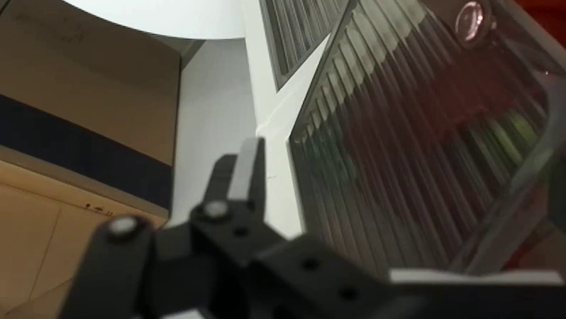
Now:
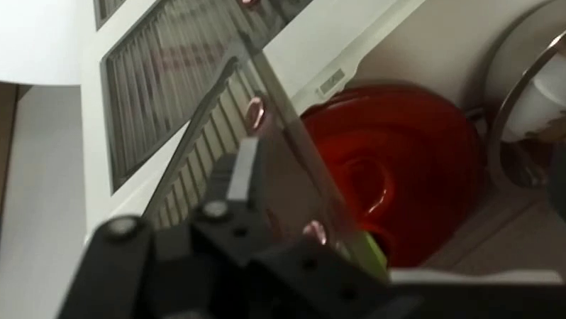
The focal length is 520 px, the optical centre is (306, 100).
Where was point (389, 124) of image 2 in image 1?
[551, 3]
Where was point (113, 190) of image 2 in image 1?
[277, 88]
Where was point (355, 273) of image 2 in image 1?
on the gripper
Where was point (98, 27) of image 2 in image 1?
out of view
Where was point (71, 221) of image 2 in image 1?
hidden
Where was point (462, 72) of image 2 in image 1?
out of view
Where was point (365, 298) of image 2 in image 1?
on the gripper
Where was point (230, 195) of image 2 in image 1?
on the gripper
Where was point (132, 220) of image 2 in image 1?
on the gripper
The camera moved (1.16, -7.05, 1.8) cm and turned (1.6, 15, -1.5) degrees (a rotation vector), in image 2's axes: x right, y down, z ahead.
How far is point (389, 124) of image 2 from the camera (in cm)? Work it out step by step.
Match in image 1: (551, 3)
Lens distortion: small
Corrected for the turn = (551, 3) rotated by (-1.6, -15, 1.5) degrees = (401, 29)
Disparity in y = 29 - 124 = -95 px
Pixels from centre = 29 - 100 = -71 px
Depth = (focal length * move down - pixels from centre * move ahead) / disparity = (520 * (-7.05) - (-71) * 1.8) / (-95) = (-3666 - (-127.8)) / (-95) = -3538.2 / (-95) = 37.2 cm
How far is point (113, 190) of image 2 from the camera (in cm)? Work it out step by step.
Match in image 1: (277, 88)
Lens distortion: small
Corrected for the turn = (277, 88) rotated by (-1.6, -15, 1.5) degrees = (135, 100)
Disparity in y = 100 - 190 = -90 px
Pixels from centre = 100 - 100 = 0 px
Depth = (focal length * move down - pixels from centre * move ahead) / disparity = (520 * (-7.05) - 0 * 1.8) / (-90) = (-3666 - 0) / (-90) = -3666 / (-90) = 40.7 cm
